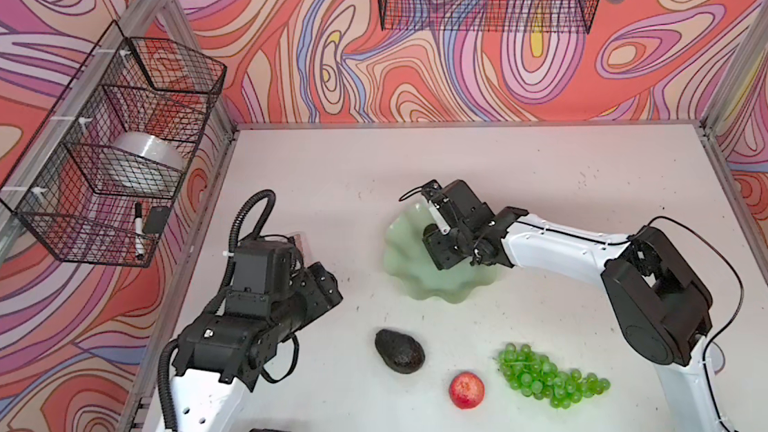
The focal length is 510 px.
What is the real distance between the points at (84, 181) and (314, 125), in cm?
57.7
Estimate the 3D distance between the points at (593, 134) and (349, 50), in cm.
62.4
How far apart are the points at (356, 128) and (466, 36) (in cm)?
36.9
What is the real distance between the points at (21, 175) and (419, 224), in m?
0.612
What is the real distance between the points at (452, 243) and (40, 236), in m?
0.569
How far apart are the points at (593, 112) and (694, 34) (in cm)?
28.2
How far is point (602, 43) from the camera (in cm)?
112.3
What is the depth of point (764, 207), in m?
1.088
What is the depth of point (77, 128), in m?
0.710
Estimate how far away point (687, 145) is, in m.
1.222
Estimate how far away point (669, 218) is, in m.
0.572
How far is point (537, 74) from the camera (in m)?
1.185
